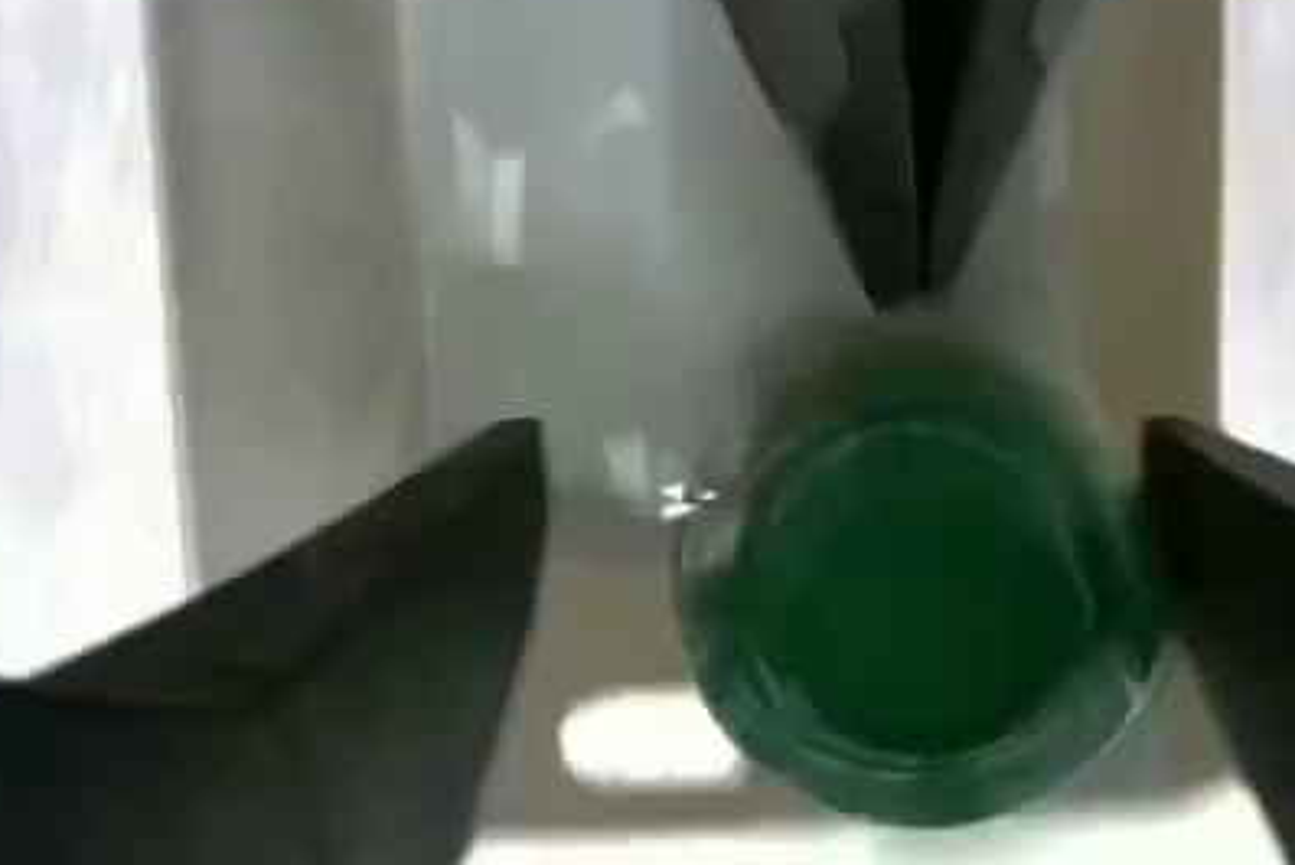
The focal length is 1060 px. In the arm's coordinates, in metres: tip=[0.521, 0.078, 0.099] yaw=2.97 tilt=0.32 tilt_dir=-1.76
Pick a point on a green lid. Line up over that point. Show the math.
Green lid: at (914, 589)
Spot straight below the gripper: (841, 462)
Offset right in the image ≈ 0.007 m
Offset up in the image ≈ -0.012 m
Image right, in the arm's axes = (cos(yaw), sin(yaw)) = (cos(2.97), sin(2.97)) = (-0.985, 0.171)
Image up, in the arm's axes = (-sin(yaw), cos(yaw)) = (-0.171, -0.985)
Move = offset right * image right + offset up * image up = 0.007 * (-0.985, 0.171) + (-0.012) * (-0.171, -0.985) = (-0.005, 0.013) m
New position = tip + move = (0.521, 0.078) + (-0.005, 0.013) = (0.516, 0.091) m
Distance to move = sqrt((-0.005)^2 + 0.013^2) = 0.014 m
Lined up before moving (within 0.02 m)? 0.014 < 0.02, so yes
